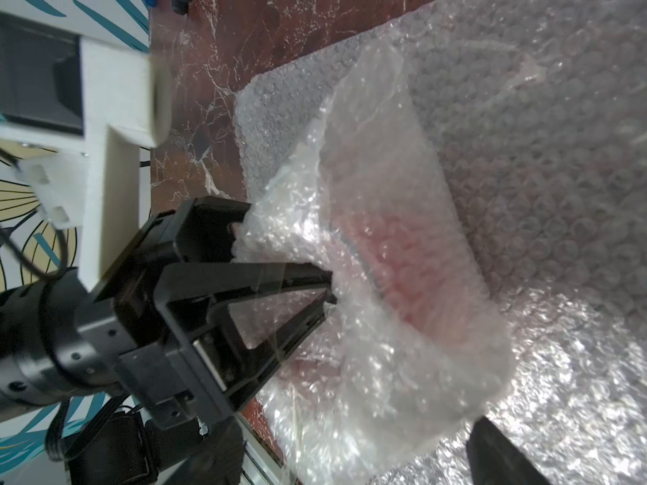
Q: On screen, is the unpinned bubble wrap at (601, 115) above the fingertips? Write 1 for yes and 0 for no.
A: 1
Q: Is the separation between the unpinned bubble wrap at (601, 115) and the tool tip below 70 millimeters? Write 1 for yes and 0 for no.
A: 0
